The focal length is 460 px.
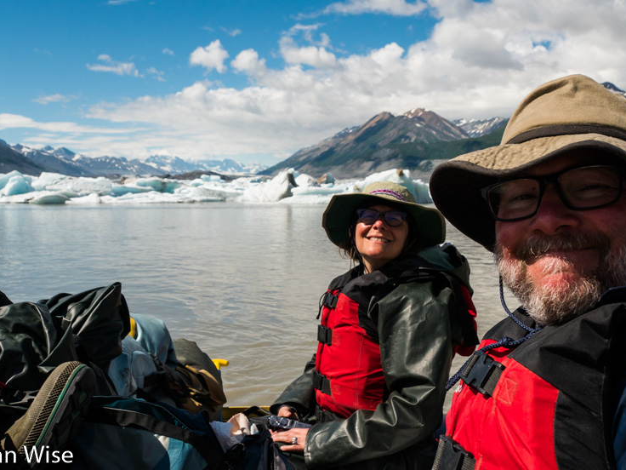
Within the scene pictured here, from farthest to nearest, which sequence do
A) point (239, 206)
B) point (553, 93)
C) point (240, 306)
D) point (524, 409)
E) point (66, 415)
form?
point (239, 206)
point (240, 306)
point (66, 415)
point (553, 93)
point (524, 409)

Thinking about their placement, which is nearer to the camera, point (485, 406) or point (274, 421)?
point (485, 406)

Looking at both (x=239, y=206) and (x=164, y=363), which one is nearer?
(x=164, y=363)

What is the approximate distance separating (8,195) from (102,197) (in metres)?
8.11

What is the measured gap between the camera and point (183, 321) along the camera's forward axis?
617 centimetres

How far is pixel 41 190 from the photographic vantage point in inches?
1927

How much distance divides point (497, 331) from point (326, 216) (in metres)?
1.41

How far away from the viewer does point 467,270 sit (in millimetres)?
2026

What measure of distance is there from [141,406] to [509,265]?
1.26 m

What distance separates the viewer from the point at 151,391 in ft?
8.08

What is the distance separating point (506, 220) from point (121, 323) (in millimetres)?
1735

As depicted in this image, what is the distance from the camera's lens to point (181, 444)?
1512mm

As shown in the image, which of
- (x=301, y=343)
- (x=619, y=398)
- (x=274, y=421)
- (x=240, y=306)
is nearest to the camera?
(x=619, y=398)

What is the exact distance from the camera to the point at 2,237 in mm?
16434

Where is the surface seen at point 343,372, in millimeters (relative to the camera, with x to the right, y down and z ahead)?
(138, 613, 2042)

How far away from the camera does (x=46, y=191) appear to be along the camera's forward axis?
145ft

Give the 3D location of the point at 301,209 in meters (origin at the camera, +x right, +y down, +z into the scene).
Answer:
(-0.80, -1.89, 34.79)

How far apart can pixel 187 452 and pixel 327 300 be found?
945 millimetres

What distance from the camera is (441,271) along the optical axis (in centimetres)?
186

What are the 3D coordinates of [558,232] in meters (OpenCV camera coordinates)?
(0.56, 0.00, 1.01)

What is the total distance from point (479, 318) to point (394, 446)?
4428 mm

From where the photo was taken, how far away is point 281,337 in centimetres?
544

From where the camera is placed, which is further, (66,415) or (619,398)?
(66,415)
